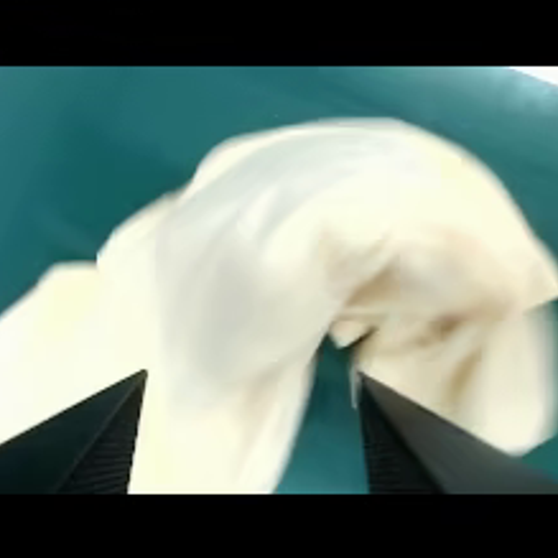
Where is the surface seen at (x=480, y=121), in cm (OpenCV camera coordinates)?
(13.5, -10.6, 41.8)

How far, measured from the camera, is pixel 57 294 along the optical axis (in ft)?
1.311

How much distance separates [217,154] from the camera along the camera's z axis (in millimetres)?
415

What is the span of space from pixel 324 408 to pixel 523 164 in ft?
0.682

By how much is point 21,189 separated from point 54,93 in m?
0.072

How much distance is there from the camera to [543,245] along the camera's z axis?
39.9cm

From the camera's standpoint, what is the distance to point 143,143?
1.366ft

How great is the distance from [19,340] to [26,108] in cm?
16.1

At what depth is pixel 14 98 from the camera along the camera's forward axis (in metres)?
0.422

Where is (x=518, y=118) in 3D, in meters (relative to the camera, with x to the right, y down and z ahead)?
(0.160, -0.108, 0.417)

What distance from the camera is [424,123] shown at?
0.418 metres

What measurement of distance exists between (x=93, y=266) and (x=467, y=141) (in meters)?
0.264

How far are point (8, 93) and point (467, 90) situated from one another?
31.6cm

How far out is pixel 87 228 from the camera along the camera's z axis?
40.7 cm

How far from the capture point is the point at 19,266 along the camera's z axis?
40.4 cm

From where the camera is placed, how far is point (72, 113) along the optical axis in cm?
42.0

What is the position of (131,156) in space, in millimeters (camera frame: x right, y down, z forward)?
(-101, -83, 415)

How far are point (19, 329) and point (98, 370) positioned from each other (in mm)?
60
